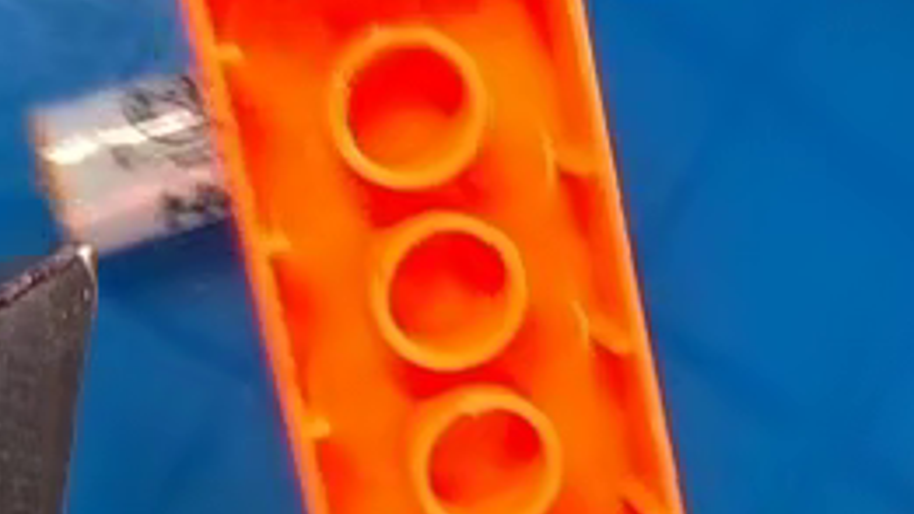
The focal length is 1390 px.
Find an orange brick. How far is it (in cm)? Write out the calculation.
Location: (397, 68)
Edge pixels: (264, 322), (626, 239)
Apparent span = √((626 − 264)² + (322 − 239)²) = 371 px
True span ≈ 3.3 cm
Distance from the camera = focal length × true span ÷ apparent span = 1390 × 3.3 ÷ 371 = 12.4 cm
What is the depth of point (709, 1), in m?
0.15
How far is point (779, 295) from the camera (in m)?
0.14
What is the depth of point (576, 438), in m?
0.12
